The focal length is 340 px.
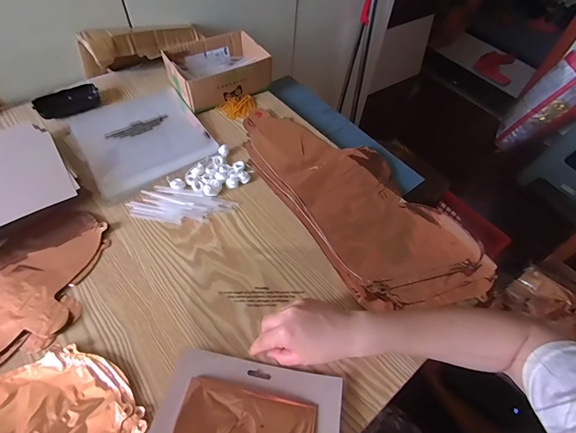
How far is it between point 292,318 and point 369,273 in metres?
0.174

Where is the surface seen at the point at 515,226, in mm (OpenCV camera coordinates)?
(963, 41, 1434)

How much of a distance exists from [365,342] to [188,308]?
233 millimetres

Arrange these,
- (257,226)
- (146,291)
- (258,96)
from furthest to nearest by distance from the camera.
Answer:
(258,96) > (257,226) > (146,291)

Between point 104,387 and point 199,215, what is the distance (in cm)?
25.3

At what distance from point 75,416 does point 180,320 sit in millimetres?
142

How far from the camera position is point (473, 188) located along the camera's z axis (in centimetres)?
149.5

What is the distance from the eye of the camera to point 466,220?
0.936m

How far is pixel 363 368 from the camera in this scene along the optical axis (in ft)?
1.374

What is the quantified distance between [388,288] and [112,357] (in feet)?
1.206

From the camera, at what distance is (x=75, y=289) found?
0.454 meters

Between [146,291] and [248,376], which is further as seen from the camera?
[146,291]

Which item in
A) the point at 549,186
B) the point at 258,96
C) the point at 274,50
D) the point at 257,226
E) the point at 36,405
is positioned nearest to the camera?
the point at 36,405

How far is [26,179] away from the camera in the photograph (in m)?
0.508

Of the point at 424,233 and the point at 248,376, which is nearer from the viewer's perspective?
the point at 248,376

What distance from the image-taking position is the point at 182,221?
52.1cm

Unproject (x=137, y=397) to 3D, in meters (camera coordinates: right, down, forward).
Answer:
(-0.170, 0.204, 0.383)

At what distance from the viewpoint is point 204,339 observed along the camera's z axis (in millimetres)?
427

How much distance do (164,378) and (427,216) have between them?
45.8 centimetres

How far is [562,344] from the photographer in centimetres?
33.9

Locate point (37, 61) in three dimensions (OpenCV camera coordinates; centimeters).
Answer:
(-48.1, -29.8, 65.0)

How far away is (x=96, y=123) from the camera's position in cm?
62.6

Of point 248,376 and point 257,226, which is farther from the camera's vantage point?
point 257,226
